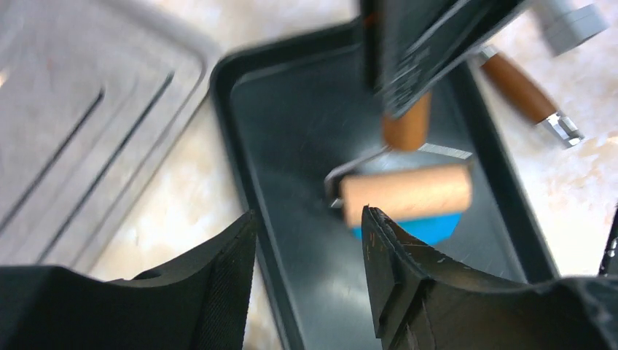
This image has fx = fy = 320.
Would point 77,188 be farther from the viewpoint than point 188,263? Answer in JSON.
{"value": true}
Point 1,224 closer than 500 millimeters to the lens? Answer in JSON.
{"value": true}
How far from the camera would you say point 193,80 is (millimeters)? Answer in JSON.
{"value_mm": 300}
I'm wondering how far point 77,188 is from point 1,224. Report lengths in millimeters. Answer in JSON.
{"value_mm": 66}
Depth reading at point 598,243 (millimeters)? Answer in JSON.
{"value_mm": 299}
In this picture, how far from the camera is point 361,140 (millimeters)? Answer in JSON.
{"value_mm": 301}
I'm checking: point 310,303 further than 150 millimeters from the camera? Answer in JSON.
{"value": true}
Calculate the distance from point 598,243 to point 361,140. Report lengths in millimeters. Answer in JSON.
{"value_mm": 249}
